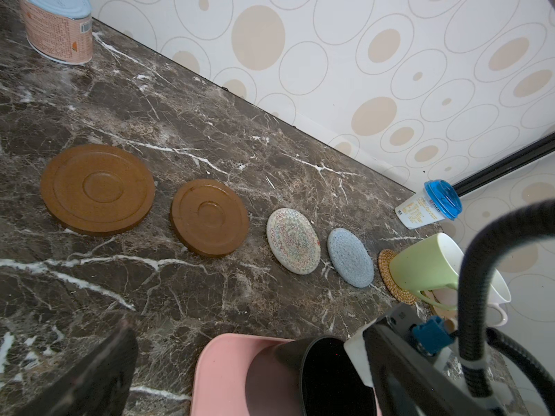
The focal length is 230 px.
The TCP reaches the black cup near (x=283, y=382) after a tool-frame translation of 2.6 centimetres to the right, 11.4 centimetres down and 4.6 centimetres forward.
Measured from the fingertips, the blue-grey coaster near (x=350, y=259) is 37.7 centimetres away.
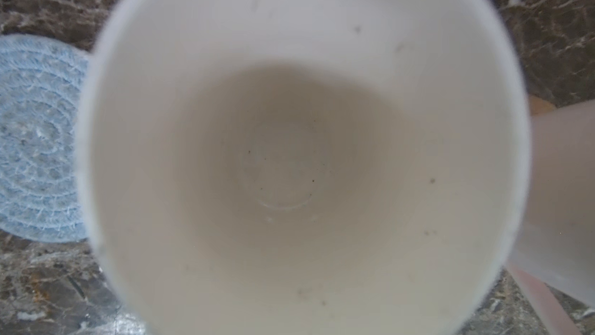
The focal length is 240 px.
The TCP reaches the blue-grey coaster near (x=14, y=82) after a tool-frame translation of 14.7 centimetres to the left, 7.7 centimetres up and 7.3 centimetres forward.
